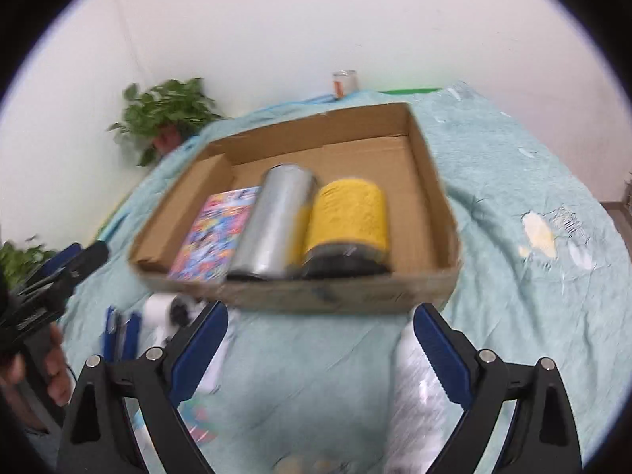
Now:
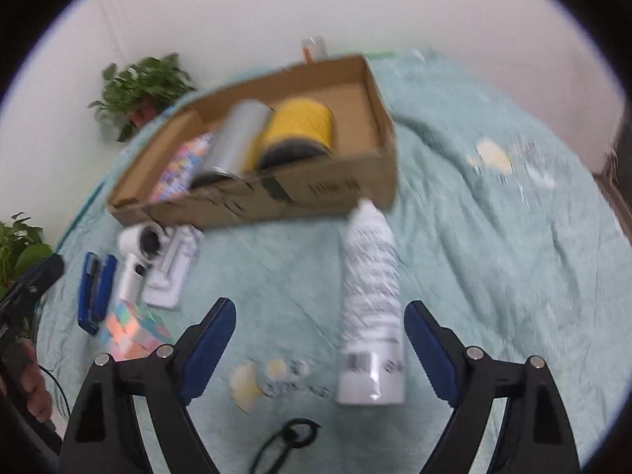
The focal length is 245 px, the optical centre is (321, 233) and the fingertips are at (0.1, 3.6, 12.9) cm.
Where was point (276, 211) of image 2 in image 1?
[323, 307]
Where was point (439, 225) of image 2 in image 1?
[487, 330]
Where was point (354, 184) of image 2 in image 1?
[410, 295]
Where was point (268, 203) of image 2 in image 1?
[316, 302]
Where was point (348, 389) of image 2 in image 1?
out of view
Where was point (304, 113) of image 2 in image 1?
[356, 205]
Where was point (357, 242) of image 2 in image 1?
[410, 364]
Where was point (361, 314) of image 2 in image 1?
[411, 436]
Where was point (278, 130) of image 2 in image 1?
[329, 229]
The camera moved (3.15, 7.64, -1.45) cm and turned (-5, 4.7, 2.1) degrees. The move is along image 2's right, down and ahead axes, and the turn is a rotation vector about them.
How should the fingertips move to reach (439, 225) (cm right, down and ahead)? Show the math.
Match in image 1: (487, 330)
Lens distortion: too large to triangulate
Depth ≈ 20.9 cm
Right of the camera ≈ 11.1 cm
Down from the camera ≈ -0.7 cm
From the fingertips = (right, down, depth) − fingertips = (11.1, -0.7, 20.9) − (0.1, 3.6, 12.9) = (11.0, -4.3, 8.0) cm
Between the fingers? no
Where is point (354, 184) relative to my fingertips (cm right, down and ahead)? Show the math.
Match in image 1: (410, 295)
Lens distortion: small
Without the rotation = (410, 295) rotated by (5, -4.7, -2.1) degrees = (388, 269)
Parallax in y = 269 − 184 = 85 px
Pixels from centre = 269 − 233 = 36 px
Depth = (focal length × move down − pixels from centre × move ahead) ÷ parallax = (245 × 7.64 − 36 × (-1.45)) ÷ 85 = (1871.8 − (-52.2)) ÷ 85 = 1924 ÷ 85 = 22.6 cm
Right of the camera = (x − centre x) × depth ÷ focal length = (354 − 321) × 22.6 ÷ 245 = 3.0 cm
Down from the camera = (y − centre y) × depth ÷ focal length = (184 − 233) × 22.6 ÷ 245 = -4.5 cm
From the fingertips = (right, down, depth) − fingertips = (3.0, -4.5, 22.6) − (0.1, 3.6, 12.9) = (2.9, -8.1, 9.7) cm
Between the fingers? no
